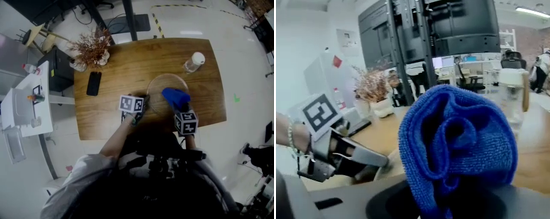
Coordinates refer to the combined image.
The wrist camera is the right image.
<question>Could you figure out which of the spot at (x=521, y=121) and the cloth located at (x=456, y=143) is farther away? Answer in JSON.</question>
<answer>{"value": "spot at (x=521, y=121)"}</answer>
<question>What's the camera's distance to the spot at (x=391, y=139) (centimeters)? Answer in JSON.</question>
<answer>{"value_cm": 32.7}</answer>
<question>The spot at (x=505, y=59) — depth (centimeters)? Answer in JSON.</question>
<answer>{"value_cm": 134.3}</answer>
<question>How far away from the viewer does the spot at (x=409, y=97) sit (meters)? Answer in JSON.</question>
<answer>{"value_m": 0.768}</answer>
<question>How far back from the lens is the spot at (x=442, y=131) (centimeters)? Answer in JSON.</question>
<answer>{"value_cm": 6.5}</answer>
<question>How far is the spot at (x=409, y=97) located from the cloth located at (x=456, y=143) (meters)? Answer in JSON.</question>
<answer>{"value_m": 0.714}</answer>
